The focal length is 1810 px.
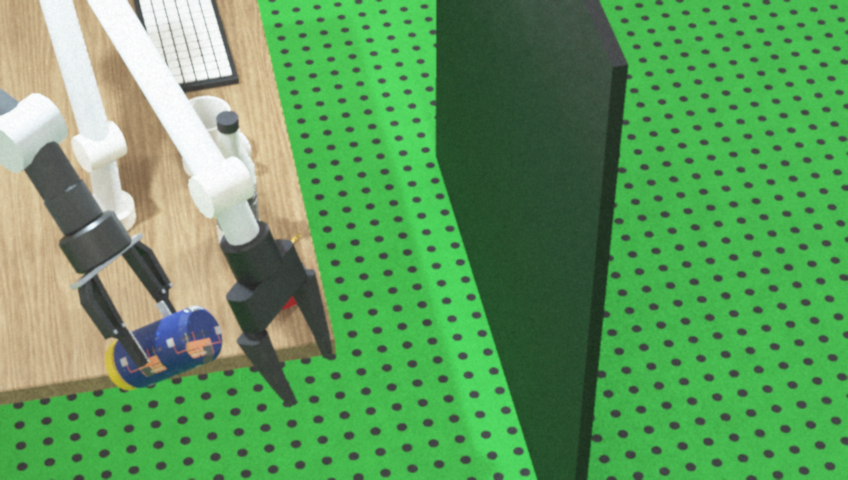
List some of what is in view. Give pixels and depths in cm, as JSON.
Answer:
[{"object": "jar", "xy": [166, 348], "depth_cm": 192.2}]

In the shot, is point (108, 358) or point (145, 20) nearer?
point (108, 358)

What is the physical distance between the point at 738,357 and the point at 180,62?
1153 millimetres

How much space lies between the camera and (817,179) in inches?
141.81

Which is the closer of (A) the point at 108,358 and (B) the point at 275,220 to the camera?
(A) the point at 108,358

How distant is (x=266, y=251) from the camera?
2126 millimetres

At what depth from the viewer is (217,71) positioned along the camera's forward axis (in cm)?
282.2

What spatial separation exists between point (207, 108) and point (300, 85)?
1.154m

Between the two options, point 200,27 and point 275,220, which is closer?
point 275,220

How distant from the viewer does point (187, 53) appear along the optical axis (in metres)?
2.854

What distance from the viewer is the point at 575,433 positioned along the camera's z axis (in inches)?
106.61

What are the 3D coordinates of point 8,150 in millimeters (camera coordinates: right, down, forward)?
(-435, -94, 1891)

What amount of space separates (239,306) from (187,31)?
0.881 metres

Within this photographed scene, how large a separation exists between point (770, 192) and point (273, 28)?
1.143 metres

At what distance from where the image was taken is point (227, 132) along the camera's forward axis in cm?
241.6

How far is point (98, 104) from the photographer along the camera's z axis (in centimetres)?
246.2

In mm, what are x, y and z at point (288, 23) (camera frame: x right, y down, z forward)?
(-297, -475, 3964)

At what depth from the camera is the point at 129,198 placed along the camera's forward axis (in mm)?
2592
